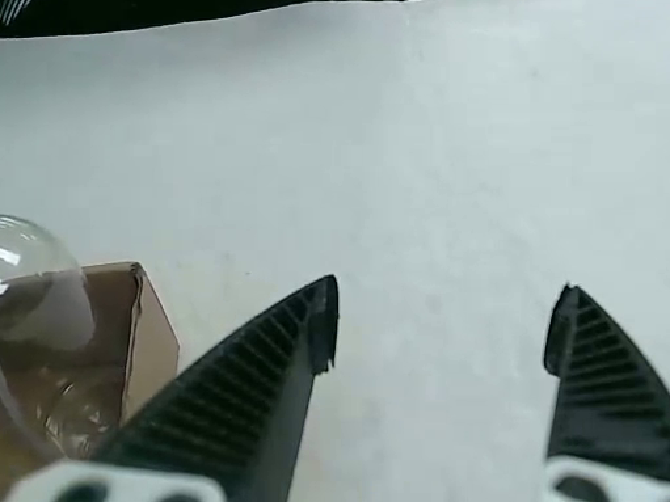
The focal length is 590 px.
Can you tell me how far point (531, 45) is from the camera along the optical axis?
0.377m

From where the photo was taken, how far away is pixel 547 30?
1.271 feet

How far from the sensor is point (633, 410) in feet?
0.299

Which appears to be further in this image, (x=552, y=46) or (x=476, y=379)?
(x=552, y=46)

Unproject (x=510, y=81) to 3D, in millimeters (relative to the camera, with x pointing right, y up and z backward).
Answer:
(107, 103, -351)

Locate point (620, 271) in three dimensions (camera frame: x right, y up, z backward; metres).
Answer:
(0.124, -0.009, -0.250)

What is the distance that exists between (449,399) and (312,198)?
12.4 cm

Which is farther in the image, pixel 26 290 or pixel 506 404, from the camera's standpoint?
pixel 506 404

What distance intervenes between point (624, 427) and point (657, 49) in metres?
0.356

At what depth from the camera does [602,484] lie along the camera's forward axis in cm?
7.6

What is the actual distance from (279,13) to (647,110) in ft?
0.844

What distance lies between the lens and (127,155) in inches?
13.16

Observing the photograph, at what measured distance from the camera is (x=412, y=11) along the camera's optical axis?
1.366 feet

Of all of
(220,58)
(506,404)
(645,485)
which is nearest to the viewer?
(645,485)

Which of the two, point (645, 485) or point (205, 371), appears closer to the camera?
point (645, 485)

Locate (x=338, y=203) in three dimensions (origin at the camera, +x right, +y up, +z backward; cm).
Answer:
(0.2, 2.4, -29.3)

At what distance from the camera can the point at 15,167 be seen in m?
0.335

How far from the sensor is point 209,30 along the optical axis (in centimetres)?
41.9

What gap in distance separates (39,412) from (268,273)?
10.0cm

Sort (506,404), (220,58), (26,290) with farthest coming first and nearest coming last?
(220,58) > (506,404) > (26,290)

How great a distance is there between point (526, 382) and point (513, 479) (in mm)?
36

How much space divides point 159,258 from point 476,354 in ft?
0.490

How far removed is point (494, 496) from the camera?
0.652ft
